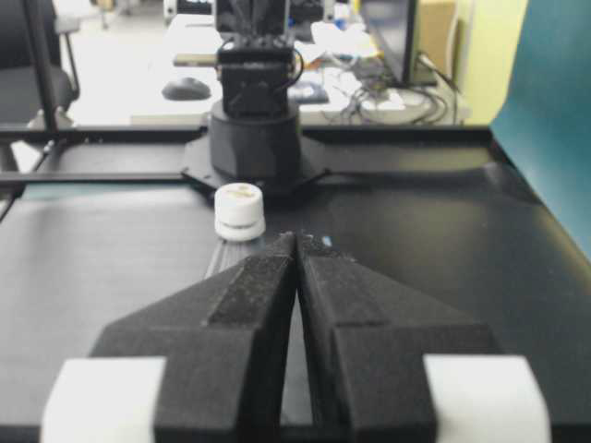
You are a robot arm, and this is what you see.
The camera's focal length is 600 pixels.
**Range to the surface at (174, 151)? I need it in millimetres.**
The camera is 906 millimetres from the surface at (174, 151).

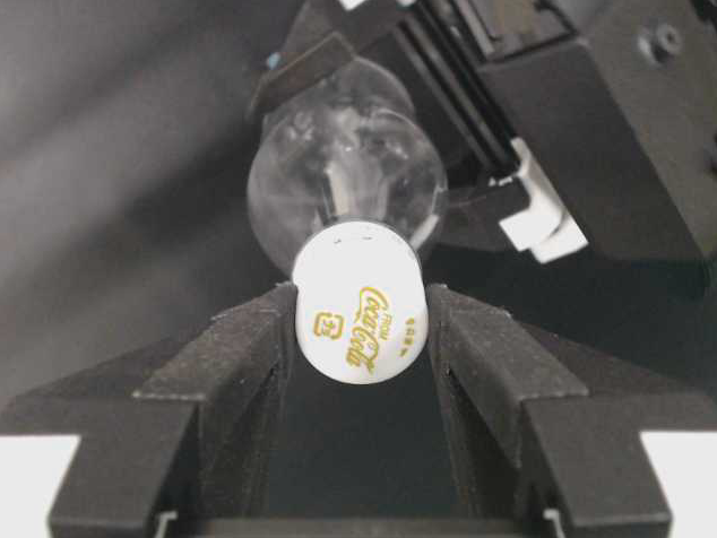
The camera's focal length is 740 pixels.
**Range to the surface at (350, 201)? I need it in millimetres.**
The camera is 202 millimetres from the surface at (350, 201).

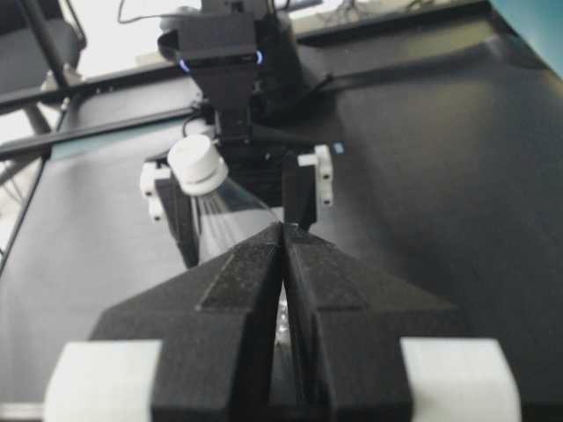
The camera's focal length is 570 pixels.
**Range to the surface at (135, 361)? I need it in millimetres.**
The camera is 78 millimetres from the surface at (135, 361).

